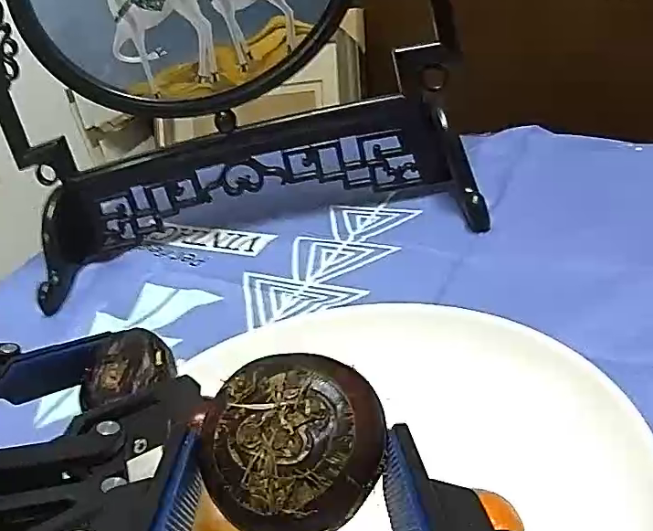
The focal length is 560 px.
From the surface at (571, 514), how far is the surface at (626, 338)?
about 127 mm
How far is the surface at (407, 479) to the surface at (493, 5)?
about 1105 mm
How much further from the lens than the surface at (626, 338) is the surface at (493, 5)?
about 712 mm
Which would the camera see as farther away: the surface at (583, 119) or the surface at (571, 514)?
the surface at (583, 119)
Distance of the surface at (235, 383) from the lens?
about 115 mm
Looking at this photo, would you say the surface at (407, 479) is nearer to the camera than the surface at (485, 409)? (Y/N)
Y
